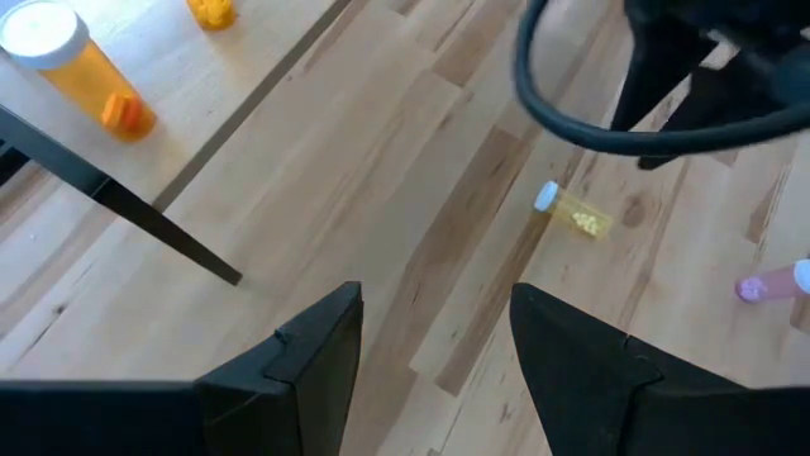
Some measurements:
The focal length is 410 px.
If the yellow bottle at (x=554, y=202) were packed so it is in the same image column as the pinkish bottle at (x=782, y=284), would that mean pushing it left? no
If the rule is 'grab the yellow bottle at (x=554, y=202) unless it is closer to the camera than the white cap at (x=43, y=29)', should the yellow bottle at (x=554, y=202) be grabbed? yes
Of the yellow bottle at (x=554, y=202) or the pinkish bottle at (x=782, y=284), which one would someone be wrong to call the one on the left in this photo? the pinkish bottle
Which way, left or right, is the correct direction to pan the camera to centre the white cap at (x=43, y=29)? left
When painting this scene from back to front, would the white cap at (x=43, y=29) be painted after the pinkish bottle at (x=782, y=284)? yes
